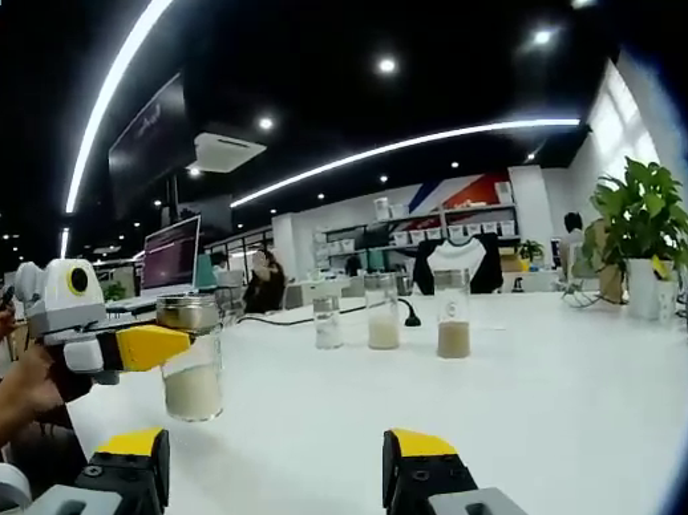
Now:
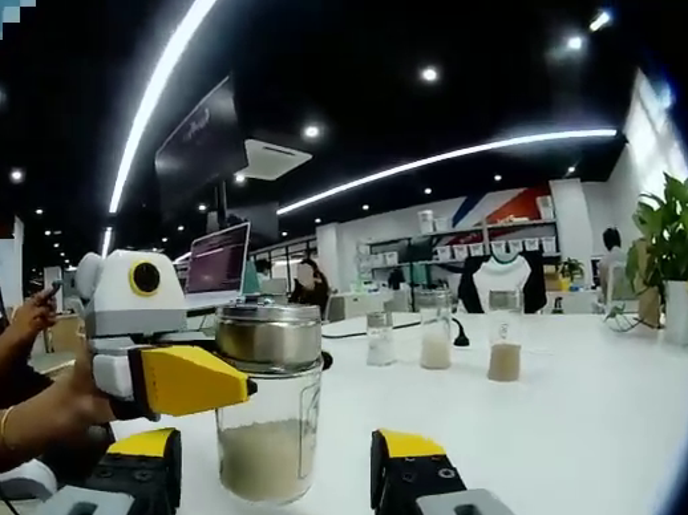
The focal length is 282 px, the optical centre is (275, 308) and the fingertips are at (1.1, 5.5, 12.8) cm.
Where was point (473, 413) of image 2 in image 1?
[420, 389]
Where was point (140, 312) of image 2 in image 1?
[76, 309]
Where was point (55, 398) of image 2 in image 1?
[4, 393]
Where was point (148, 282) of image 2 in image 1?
[81, 283]
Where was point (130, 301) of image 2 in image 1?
[69, 301]
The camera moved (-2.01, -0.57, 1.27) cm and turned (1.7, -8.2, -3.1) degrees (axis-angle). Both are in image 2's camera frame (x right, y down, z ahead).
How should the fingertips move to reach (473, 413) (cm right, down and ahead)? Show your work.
In image 1: (420, 389)
Lens distortion: too large to triangulate
Depth by eye ~ 22.7 cm
Right of the camera ~ 20.9 cm
Down from the camera ~ 11.1 cm
From the fingertips = (right, down, depth) - fingertips = (20.9, 11.1, 22.7) - (1.1, 5.5, 12.8) = (19.8, 5.6, 9.9) cm
Between the fingers? no
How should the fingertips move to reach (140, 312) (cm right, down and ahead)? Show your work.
In image 1: (76, 309)
Lens distortion: too large to triangulate
Depth by eye ~ 18.0 cm
Right of the camera ~ -9.4 cm
Down from the camera ~ 0.3 cm
From the fingertips = (right, down, depth) - fingertips = (-9.4, 0.3, 18.0) - (1.1, 5.5, 12.8) = (-10.5, -5.2, 5.2) cm
Between the fingers? no
